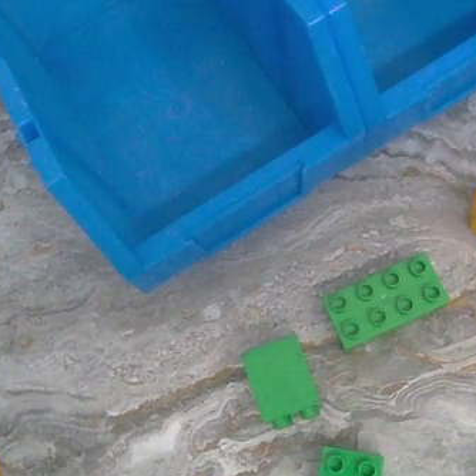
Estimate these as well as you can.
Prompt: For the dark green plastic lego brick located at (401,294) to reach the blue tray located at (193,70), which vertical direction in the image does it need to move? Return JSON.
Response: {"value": "up"}

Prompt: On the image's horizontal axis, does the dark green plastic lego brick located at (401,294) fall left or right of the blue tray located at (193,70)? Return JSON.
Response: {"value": "right"}

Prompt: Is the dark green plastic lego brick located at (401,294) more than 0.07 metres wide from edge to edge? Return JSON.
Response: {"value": false}

